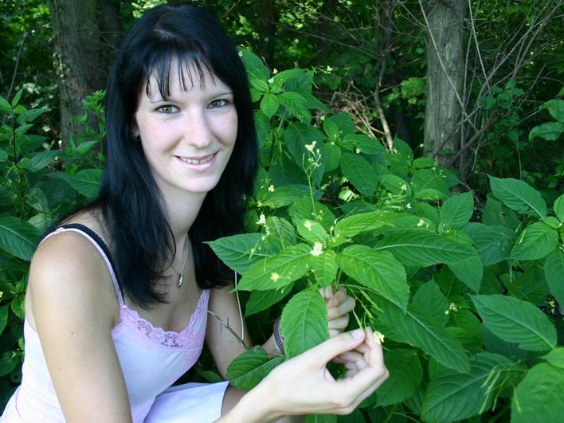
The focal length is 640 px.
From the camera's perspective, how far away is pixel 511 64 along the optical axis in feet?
15.4

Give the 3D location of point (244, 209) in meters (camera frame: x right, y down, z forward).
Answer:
(-0.14, -0.01, 2.36)

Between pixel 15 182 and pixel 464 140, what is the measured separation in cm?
301

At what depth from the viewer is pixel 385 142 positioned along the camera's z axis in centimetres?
530

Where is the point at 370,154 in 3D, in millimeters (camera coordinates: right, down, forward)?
(380, -244, 2785)

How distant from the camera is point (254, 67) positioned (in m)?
2.55

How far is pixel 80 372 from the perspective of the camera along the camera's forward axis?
1702 millimetres

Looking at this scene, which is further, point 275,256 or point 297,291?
point 297,291

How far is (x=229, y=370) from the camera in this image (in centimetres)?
179

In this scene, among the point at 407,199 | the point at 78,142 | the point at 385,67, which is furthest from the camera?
the point at 385,67

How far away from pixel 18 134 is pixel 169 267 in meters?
0.95

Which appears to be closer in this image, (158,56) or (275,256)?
(275,256)

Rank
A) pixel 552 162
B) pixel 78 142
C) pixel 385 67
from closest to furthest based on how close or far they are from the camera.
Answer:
pixel 78 142 < pixel 552 162 < pixel 385 67

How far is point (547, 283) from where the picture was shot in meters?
1.78

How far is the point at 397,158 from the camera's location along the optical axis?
2.97 metres

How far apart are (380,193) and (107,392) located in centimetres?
123

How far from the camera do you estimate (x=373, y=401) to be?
1818 mm

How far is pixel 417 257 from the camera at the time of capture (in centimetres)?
153

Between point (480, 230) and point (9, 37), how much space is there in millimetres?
7386

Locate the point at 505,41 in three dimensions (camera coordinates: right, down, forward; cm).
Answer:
(157, -119, 453)

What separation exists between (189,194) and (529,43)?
3.05 meters

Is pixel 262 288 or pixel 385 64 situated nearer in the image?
pixel 262 288

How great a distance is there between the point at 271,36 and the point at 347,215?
5239mm
